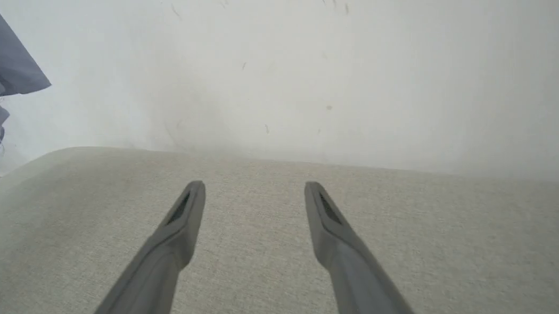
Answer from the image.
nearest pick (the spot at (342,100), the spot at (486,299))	spot at (486,299)
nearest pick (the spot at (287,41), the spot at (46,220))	spot at (46,220)
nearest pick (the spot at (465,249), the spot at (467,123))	spot at (465,249)
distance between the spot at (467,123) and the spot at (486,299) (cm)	31.0
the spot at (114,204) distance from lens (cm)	33.2
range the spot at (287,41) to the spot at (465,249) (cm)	36.8
